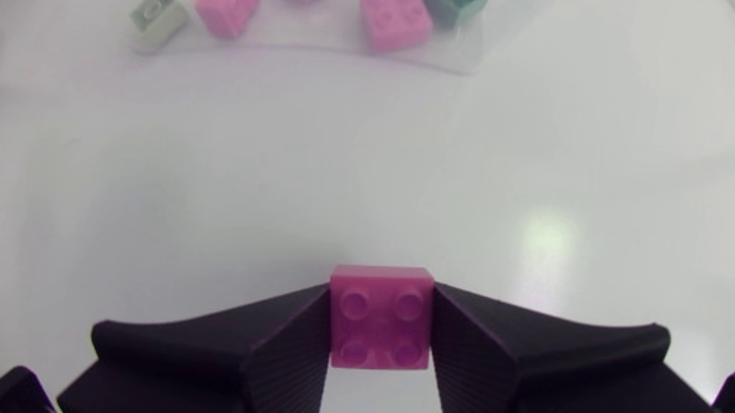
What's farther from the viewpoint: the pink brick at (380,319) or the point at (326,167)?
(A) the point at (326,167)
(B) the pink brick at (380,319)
(A)
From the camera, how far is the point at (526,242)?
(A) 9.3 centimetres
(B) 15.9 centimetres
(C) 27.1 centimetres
(B)
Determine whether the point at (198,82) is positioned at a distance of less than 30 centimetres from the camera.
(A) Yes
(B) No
(A)
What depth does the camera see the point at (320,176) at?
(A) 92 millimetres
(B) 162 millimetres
(B)
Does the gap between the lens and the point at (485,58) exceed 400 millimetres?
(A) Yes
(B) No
(B)
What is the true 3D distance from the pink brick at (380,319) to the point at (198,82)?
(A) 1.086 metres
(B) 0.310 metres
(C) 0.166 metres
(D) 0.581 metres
(C)
